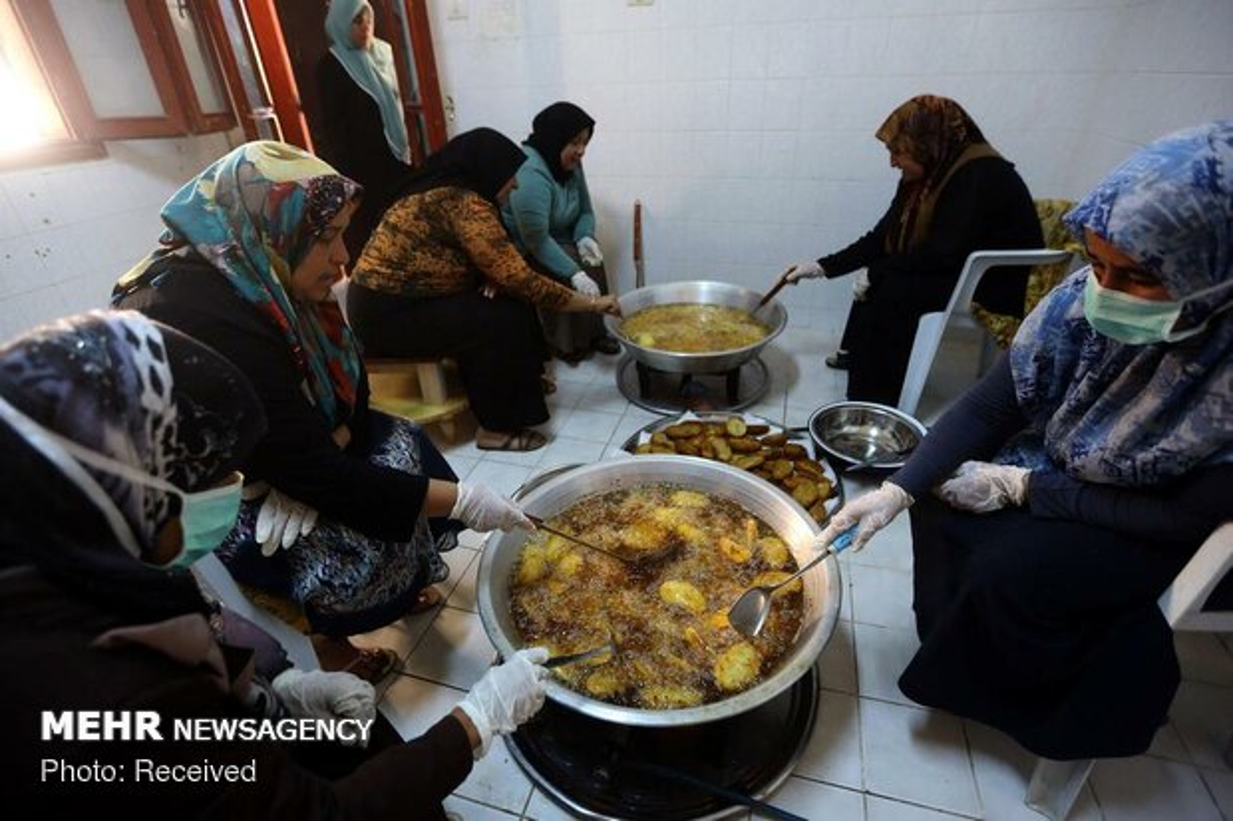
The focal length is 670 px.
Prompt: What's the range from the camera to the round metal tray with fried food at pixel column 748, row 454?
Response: 165.5 cm.

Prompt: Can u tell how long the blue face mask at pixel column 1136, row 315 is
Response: 15.3 cm.

